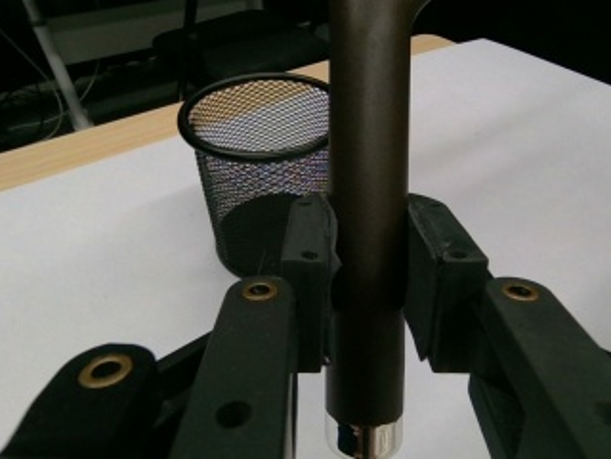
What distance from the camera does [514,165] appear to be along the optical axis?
1.134ft

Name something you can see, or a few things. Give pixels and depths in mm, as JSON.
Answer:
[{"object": "cup", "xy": [260, 161], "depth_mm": 195}, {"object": "handle", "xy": [367, 173], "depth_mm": 87}]

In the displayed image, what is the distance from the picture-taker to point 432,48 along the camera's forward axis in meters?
0.55

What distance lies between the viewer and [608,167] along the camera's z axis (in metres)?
0.34

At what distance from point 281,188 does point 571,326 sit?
6.39 inches

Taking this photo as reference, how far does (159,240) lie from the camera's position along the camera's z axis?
0.968ft

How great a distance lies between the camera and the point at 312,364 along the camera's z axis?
0.267 ft

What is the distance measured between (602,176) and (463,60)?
0.25 meters

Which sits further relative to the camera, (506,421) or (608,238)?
(608,238)

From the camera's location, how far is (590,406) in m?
0.05

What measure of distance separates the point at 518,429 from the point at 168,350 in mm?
204

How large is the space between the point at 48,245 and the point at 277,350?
0.29 meters

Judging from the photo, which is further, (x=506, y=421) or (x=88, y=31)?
(x=88, y=31)

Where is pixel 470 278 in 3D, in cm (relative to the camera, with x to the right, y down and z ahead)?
(3.1, 0.9, 7.5)

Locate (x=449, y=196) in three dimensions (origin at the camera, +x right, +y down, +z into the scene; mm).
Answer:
(114, -26, 318)

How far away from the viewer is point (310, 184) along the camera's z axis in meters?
0.21

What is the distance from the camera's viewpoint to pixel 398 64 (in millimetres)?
84

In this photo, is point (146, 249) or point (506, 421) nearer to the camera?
point (506, 421)
